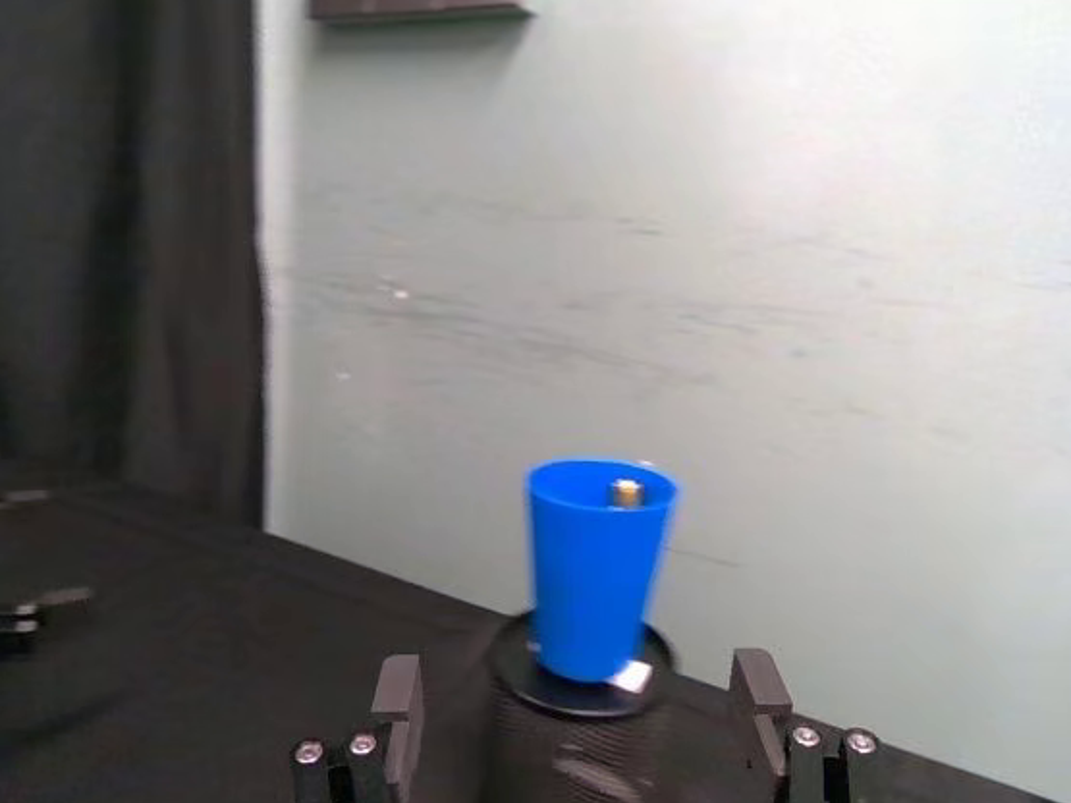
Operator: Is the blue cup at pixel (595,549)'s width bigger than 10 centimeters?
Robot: no
